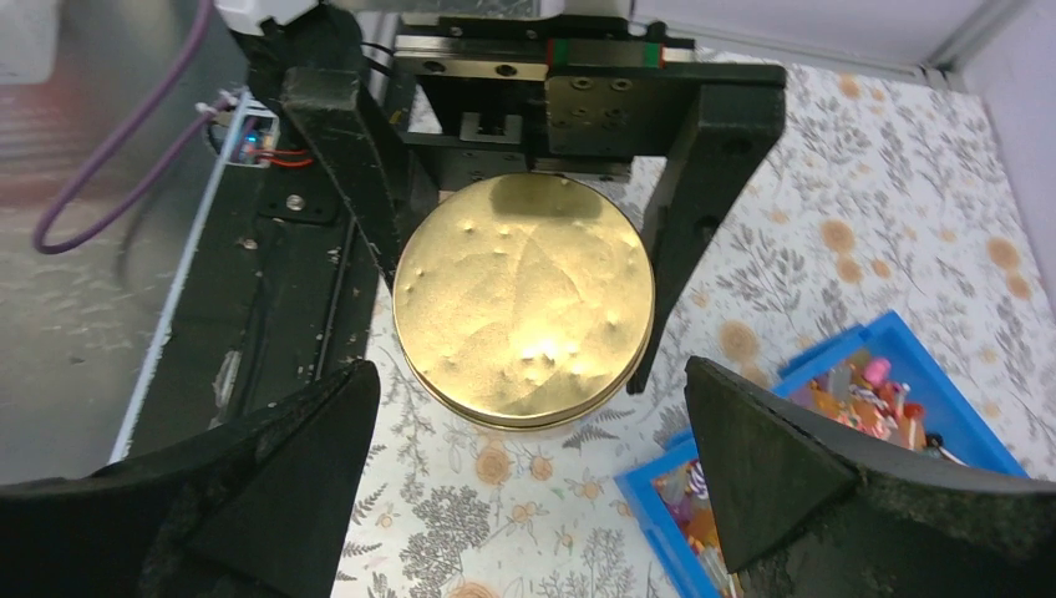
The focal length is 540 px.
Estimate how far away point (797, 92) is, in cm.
64.6
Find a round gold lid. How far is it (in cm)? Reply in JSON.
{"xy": [522, 292], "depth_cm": 16.7}
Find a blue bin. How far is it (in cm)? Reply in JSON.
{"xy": [886, 336], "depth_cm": 41.1}
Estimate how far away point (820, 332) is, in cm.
52.5
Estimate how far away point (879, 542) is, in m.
0.065
